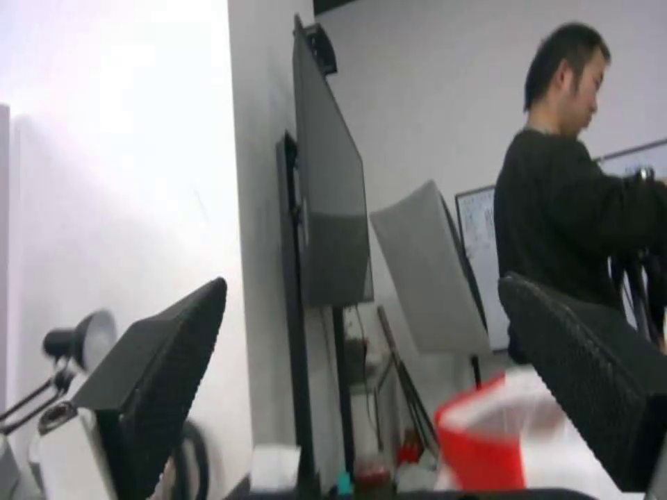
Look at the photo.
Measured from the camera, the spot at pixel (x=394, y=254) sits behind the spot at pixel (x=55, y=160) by 69 centimetres.
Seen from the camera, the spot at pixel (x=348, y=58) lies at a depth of 312 centimetres.
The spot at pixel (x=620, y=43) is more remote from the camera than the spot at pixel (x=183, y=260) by 157 centimetres.
